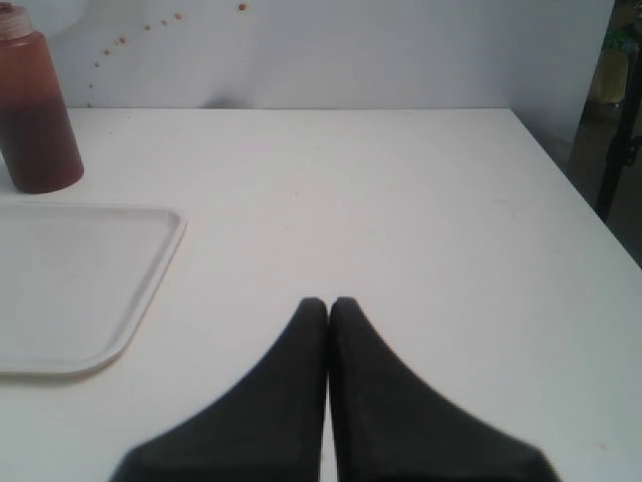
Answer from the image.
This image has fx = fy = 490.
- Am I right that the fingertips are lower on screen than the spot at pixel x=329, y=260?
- yes
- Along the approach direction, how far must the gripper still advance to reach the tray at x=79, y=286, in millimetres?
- 251 millimetres
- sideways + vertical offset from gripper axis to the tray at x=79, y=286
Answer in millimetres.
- left: 188 millimetres and down: 111 millimetres
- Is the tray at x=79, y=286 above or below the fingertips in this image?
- above
